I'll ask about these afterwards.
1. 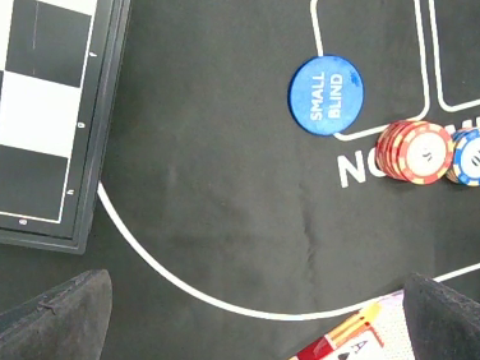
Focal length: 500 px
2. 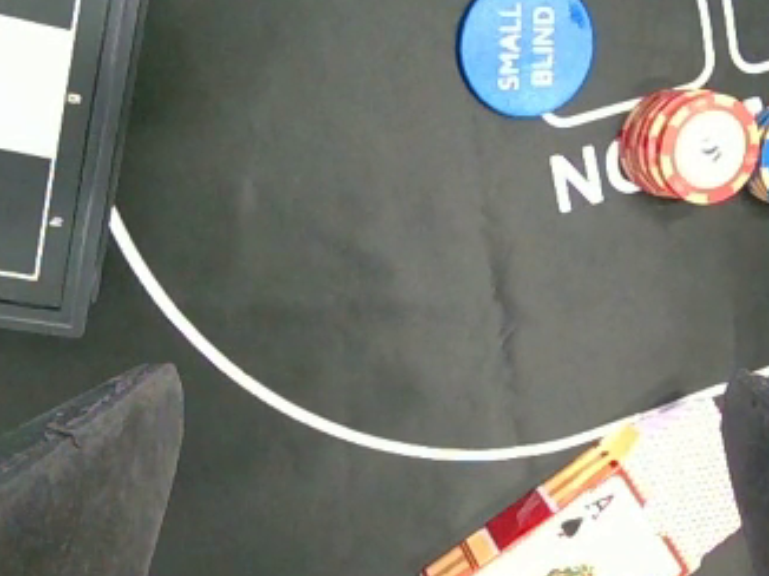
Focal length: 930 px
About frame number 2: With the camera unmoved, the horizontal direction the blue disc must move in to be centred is left.
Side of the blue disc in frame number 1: right.
